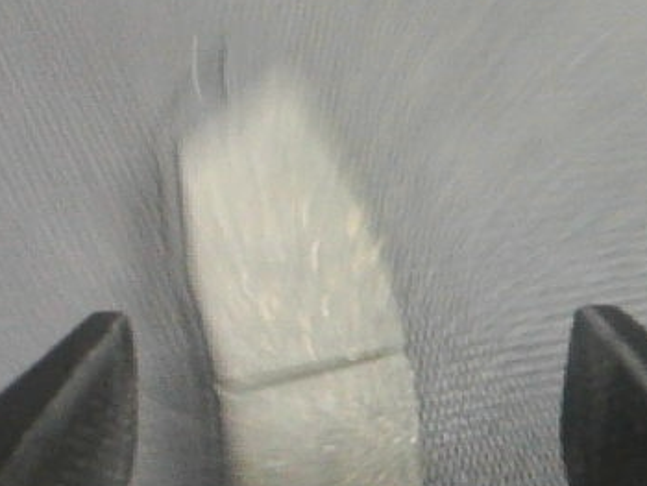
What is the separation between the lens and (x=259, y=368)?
0.535ft

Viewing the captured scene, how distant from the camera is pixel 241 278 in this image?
16.2cm

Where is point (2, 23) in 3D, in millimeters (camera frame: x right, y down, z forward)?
(-58, -40, 166)

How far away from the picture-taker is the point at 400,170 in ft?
0.598

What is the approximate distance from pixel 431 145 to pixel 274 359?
0.054 metres

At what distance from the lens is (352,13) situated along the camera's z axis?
18.1cm

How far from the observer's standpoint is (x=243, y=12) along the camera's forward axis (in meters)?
0.175

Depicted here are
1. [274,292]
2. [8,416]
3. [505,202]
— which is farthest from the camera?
[505,202]

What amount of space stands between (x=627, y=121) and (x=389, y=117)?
0.054 meters

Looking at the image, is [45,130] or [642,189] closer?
[45,130]

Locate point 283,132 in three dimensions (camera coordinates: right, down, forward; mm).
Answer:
(-7, -21, 169)

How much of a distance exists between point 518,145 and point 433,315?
0.040 meters

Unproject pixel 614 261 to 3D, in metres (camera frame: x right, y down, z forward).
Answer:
(0.061, 0.004, 0.192)

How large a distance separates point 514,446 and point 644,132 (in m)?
0.072

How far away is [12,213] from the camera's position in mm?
165

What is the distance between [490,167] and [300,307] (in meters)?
0.052

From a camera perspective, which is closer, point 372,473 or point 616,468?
point 616,468

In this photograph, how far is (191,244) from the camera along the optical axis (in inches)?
6.36

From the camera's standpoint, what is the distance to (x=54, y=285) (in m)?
0.166

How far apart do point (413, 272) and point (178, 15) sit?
0.068 m

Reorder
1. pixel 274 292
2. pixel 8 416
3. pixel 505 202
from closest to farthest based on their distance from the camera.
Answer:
pixel 8 416 → pixel 274 292 → pixel 505 202

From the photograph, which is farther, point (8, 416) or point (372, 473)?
point (372, 473)

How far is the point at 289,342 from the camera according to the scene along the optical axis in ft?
0.536
